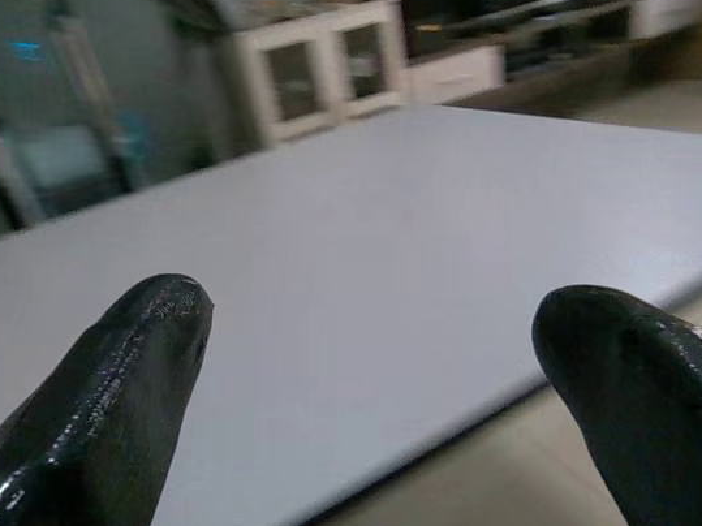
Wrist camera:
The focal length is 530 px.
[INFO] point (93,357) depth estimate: 2.7 inches.
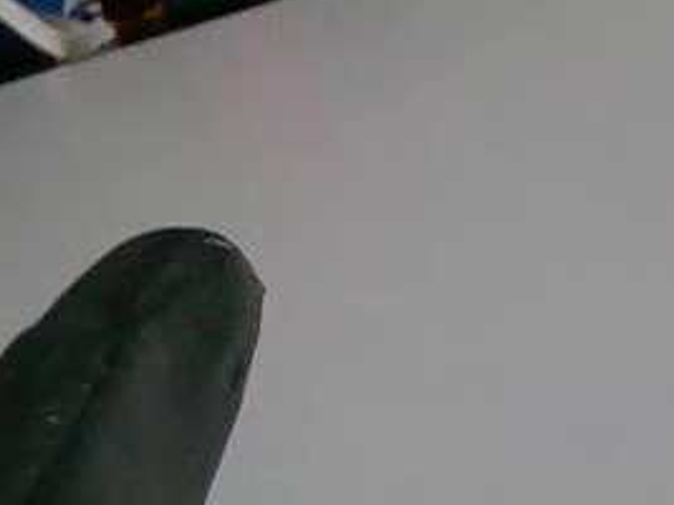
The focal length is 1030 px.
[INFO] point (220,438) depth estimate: 4.0 inches.
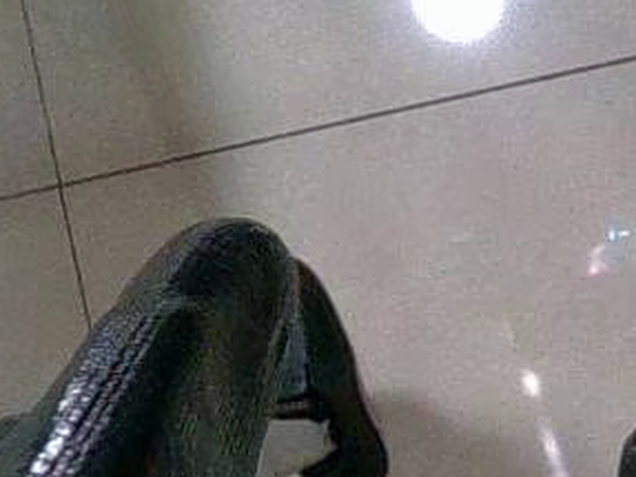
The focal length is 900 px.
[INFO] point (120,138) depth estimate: 29.2 inches.
